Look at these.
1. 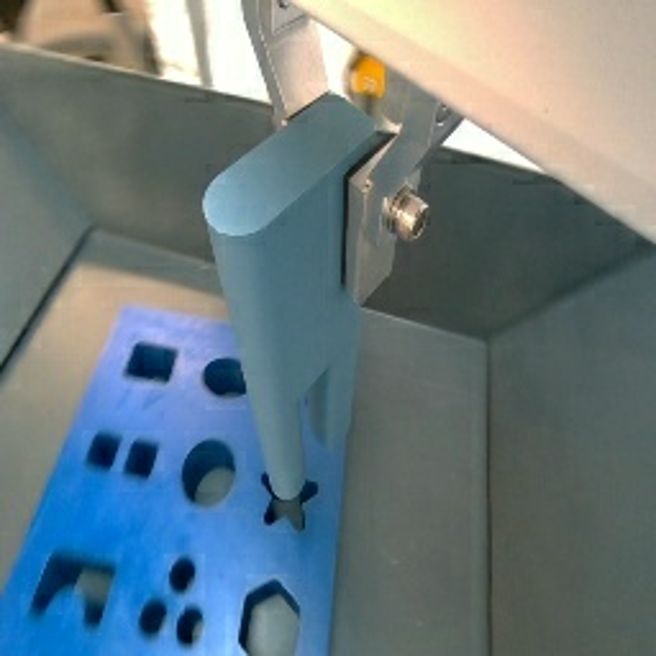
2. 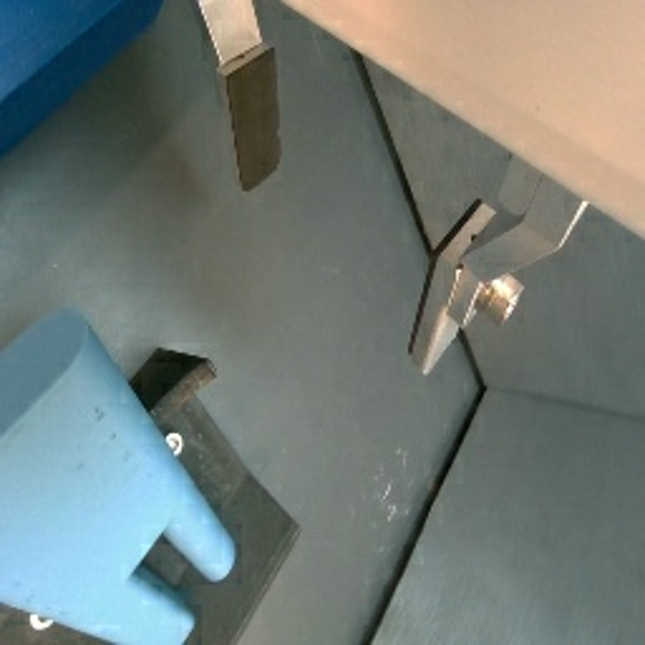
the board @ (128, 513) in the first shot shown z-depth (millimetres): 302
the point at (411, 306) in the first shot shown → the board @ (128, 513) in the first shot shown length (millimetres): 312
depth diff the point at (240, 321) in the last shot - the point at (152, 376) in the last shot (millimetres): 57
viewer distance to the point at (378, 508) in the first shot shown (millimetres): 362
